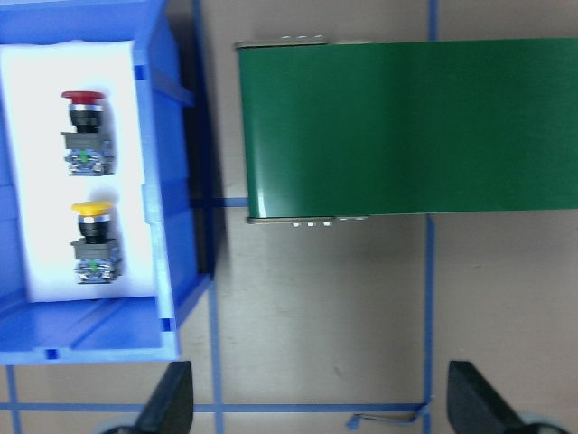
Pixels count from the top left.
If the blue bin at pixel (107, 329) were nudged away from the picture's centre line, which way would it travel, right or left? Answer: Left.
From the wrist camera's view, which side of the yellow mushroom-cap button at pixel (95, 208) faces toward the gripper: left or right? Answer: Right.
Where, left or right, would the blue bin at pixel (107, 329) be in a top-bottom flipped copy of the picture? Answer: Left.
